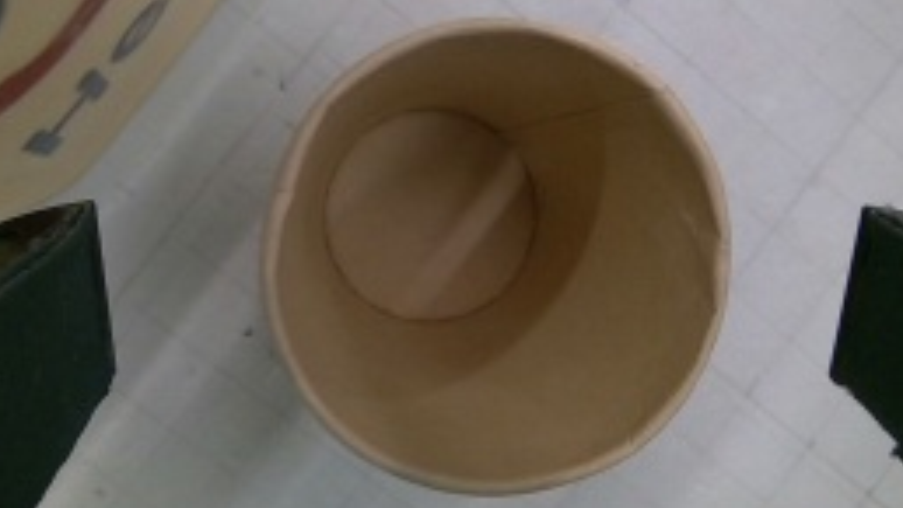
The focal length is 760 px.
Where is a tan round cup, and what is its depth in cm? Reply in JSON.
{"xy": [495, 254], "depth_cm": 19.6}
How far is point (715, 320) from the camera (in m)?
0.119
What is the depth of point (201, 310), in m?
0.190
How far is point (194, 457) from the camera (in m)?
0.192
